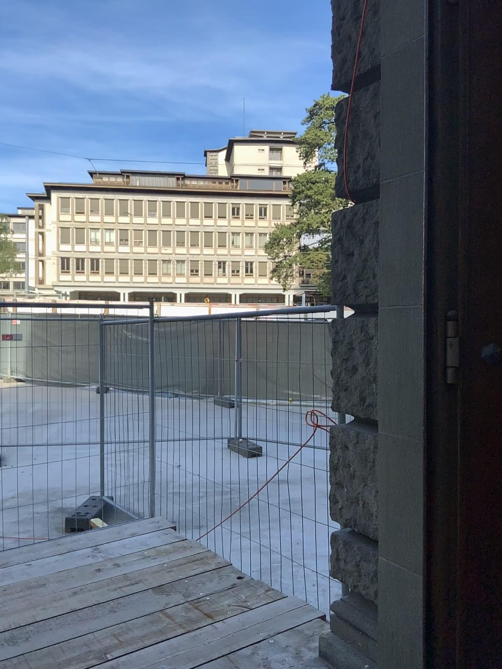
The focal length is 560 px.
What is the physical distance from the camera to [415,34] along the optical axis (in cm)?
193

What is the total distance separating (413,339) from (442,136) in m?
0.74

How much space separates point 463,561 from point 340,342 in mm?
1115

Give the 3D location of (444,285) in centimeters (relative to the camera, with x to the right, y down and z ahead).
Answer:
(63, -14, 182)

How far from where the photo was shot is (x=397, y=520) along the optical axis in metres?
2.20

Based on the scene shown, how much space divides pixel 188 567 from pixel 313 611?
35.9 inches

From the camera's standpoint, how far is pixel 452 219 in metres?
1.77

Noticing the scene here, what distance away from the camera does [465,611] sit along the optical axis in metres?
1.72

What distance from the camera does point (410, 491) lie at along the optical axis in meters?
2.13

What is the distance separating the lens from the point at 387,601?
7.30ft

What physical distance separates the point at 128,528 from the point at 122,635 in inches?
64.1

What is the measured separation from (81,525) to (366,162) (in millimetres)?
3923

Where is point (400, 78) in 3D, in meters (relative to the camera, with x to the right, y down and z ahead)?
(0.57, -0.95, 2.12)

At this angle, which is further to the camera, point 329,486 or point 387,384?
point 329,486

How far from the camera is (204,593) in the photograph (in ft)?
10.8

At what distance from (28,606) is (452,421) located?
8.69 feet

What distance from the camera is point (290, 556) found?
4.42 meters

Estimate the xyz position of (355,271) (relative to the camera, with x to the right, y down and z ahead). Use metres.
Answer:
(0.46, -0.24, 2.45)

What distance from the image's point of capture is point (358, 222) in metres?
2.40
